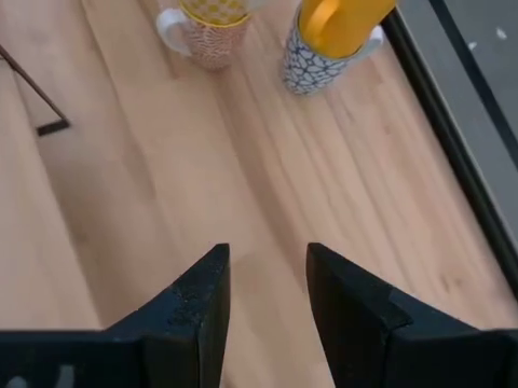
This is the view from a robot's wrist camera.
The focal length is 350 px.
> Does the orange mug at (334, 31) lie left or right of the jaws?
right
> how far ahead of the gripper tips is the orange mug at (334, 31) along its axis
Something like 277 mm.
